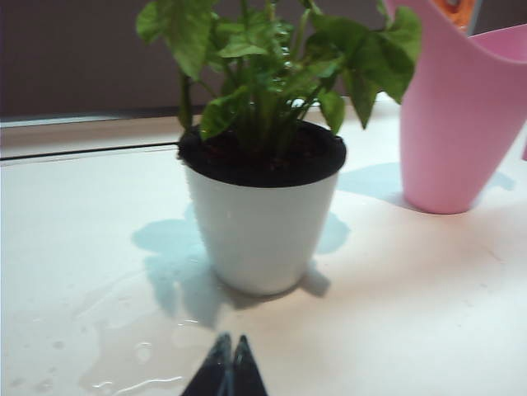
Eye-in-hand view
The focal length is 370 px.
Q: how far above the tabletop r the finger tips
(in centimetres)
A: ~16.1 cm
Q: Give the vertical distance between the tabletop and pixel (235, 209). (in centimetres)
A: ~10.2 cm
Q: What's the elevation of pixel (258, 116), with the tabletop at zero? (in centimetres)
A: ~15.4 cm
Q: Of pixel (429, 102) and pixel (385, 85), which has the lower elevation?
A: pixel (429, 102)
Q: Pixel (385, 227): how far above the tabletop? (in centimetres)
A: ~0.0 cm
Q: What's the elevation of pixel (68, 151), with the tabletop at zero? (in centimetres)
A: ~0.0 cm
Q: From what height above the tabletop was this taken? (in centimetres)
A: ~24.3 cm
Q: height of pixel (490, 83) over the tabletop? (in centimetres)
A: ~16.3 cm
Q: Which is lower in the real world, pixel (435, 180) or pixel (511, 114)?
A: pixel (435, 180)
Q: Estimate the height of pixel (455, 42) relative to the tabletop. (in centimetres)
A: ~19.6 cm
